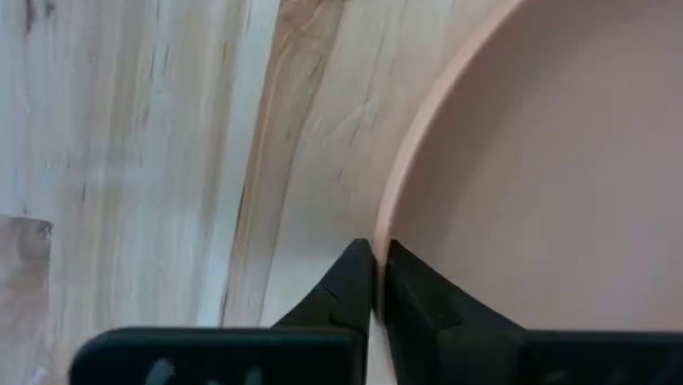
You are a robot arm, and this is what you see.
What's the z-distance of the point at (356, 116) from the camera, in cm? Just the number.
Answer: 10.5
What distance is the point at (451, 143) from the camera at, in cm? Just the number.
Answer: 10.6
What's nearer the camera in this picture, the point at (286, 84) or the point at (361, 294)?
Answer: point at (361, 294)
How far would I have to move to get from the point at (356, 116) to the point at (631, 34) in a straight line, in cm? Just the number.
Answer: 9.1
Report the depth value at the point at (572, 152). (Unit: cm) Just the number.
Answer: 12.4
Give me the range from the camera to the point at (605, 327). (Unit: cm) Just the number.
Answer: 15.4
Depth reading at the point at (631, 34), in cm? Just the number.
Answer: 11.1
